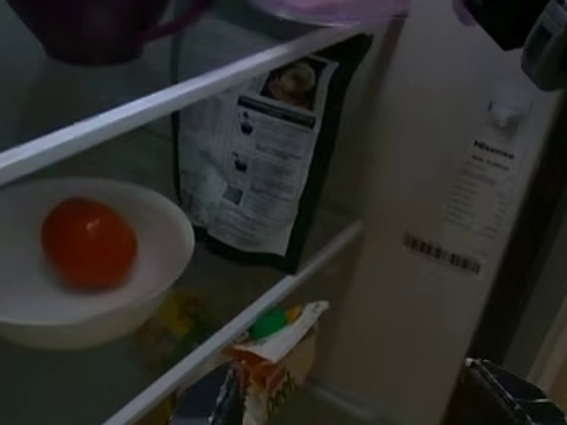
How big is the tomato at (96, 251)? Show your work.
Real span: about 6.4 cm
Opposite edges: (54, 209), (124, 279)
Span in the image = sqrt((124 - 54)^2 + (279 - 209)^2) = 99 px
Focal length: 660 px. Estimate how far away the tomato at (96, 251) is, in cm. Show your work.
Depth = focal length * real span / span in the image = 660 * 6.4 / 99 = 42.7 cm
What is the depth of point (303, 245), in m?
0.493
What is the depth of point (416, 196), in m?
0.550
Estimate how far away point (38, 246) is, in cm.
44.3
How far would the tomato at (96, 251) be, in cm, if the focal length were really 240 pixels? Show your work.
Depth = focal length * real span / span in the image = 240 * 6.4 / 99 = 15.5 cm
